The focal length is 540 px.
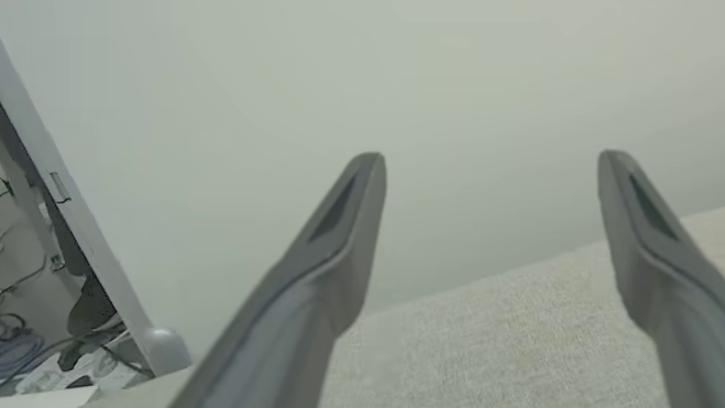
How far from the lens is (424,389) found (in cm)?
32.2

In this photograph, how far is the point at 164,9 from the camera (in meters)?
0.517

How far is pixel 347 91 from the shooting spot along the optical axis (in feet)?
1.810

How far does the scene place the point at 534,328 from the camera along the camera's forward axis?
13.13 inches

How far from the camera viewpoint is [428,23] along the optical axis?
51.5 cm

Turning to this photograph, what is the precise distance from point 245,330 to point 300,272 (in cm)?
1.1

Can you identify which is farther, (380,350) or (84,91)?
(84,91)

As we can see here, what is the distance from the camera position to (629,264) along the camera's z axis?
8.2cm

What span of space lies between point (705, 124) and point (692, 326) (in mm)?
619

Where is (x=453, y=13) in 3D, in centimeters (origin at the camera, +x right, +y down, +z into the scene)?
(8.9, -18.9, 50.9)

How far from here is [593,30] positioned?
0.512 metres

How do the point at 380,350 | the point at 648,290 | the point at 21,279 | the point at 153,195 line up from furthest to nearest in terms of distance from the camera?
1. the point at 21,279
2. the point at 153,195
3. the point at 380,350
4. the point at 648,290

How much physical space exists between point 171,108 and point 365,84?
0.192 meters

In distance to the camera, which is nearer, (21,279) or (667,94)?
(667,94)

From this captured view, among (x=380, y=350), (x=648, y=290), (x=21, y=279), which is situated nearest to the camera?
(x=648, y=290)

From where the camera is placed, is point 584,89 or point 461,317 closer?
point 461,317

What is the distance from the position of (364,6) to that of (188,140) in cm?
22.6

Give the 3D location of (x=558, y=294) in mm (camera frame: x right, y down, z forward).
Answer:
(133, 62, 357)

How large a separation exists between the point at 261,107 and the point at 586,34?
13.58 inches

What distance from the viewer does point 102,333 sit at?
3.801ft

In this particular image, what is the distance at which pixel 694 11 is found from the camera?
49.8 cm

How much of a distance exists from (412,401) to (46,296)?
1.340 metres

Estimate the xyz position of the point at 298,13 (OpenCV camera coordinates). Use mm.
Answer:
(-61, -182, 514)
